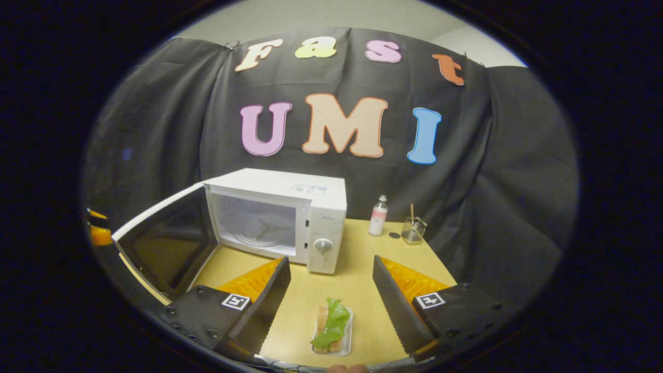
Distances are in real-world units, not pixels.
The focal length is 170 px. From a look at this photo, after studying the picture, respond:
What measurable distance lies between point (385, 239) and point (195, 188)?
0.714 metres

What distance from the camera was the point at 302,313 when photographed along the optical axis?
11.18 inches

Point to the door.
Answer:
(166, 241)

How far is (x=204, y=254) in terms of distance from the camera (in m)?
0.357

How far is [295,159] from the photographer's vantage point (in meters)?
0.721

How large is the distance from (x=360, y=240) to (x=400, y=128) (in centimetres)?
57.2

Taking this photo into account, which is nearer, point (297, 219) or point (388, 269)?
point (388, 269)

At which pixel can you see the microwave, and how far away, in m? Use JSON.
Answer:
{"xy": [311, 199], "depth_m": 0.387}

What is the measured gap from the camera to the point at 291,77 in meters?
0.586

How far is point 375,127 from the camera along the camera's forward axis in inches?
25.43

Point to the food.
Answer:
(331,326)

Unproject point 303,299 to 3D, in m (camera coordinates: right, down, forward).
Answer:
(-0.077, 0.317, 0.331)

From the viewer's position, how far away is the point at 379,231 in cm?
65.7

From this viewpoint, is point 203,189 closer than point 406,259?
Yes

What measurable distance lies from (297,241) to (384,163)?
1.685 ft

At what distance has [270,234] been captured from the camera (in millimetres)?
504

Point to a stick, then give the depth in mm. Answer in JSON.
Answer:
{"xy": [412, 211], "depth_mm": 665}

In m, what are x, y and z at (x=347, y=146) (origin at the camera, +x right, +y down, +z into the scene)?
(0.061, -0.214, 0.685)

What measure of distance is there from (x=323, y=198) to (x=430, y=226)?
0.703 m

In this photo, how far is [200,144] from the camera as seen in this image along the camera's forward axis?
27.57 inches

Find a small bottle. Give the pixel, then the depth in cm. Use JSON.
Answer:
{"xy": [378, 215], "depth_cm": 63.7}

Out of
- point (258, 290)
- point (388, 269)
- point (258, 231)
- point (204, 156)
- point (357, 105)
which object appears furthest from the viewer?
point (204, 156)
